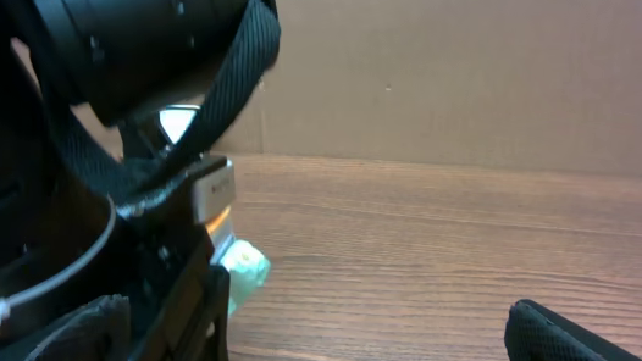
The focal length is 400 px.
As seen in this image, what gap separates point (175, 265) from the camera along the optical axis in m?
0.150

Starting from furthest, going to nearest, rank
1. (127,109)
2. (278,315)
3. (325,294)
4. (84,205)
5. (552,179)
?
(552,179), (325,294), (278,315), (84,205), (127,109)

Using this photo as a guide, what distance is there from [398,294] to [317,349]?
0.094 meters

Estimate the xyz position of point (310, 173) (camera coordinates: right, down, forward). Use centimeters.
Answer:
(-1.5, -1.0, 58.2)

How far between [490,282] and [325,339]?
0.172m

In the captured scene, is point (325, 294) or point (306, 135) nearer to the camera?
point (325, 294)

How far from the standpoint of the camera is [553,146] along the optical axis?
0.583 m

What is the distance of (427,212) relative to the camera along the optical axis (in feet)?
1.598

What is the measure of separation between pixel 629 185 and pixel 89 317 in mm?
682

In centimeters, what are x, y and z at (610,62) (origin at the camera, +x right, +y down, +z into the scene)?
(38.6, -15.7, 52.2)

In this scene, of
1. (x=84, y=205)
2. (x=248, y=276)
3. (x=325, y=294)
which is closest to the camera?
(x=84, y=205)

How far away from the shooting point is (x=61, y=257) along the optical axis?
0.404ft

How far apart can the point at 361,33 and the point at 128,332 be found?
52.1cm

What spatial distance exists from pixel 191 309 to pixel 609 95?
0.614 metres

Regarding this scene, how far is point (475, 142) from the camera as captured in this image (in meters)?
0.595

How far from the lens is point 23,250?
0.113 m

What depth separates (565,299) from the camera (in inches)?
14.08

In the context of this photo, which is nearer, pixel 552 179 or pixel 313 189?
pixel 313 189

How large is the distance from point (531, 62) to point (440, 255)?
314 millimetres

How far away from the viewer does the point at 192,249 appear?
0.156 metres

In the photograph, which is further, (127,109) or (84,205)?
(84,205)

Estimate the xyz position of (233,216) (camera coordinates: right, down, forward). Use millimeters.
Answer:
(-104, 43, 475)

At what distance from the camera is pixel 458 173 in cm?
58.8
